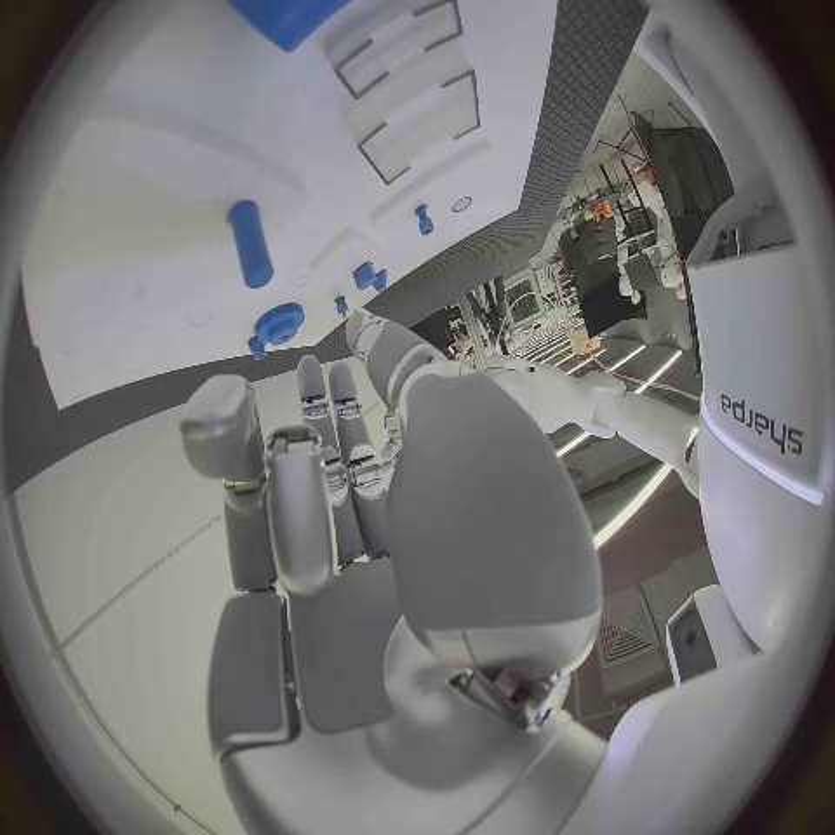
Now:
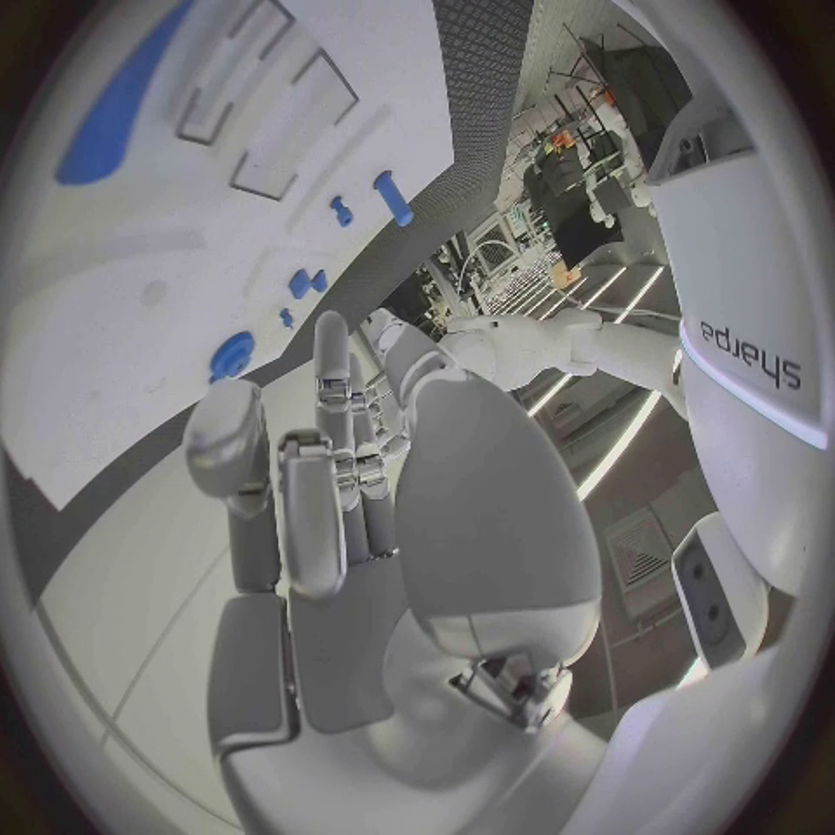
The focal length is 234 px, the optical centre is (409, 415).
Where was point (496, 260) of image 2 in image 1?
[522, 313]
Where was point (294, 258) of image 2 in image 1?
[367, 249]
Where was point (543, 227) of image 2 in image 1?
[571, 291]
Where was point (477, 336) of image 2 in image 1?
[515, 376]
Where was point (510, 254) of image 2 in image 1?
[536, 311]
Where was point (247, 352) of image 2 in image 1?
[295, 325]
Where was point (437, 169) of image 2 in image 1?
[505, 210]
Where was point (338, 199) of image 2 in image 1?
[423, 207]
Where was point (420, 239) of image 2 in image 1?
[466, 273]
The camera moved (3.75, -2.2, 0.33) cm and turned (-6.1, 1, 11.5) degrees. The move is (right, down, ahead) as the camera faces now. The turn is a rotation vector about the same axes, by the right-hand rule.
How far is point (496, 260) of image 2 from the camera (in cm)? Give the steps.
Same point in image 1: (522, 313)
Lens distortion: too large to triangulate
Depth ≈ 221.9 cm
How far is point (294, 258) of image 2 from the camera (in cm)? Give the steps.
Same point in image 1: (367, 249)
Lens distortion: too large to triangulate
Depth ≈ 19.3 cm
